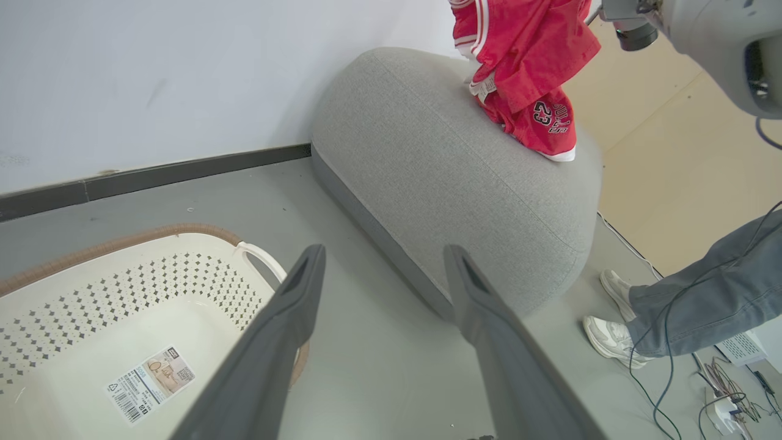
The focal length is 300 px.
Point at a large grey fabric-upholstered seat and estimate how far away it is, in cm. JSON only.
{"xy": [439, 183], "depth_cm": 47.7}
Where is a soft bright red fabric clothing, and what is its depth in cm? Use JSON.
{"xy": [531, 54], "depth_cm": 41.0}
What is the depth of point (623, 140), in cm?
163.3
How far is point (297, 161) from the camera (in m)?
0.708
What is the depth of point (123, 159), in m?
0.421
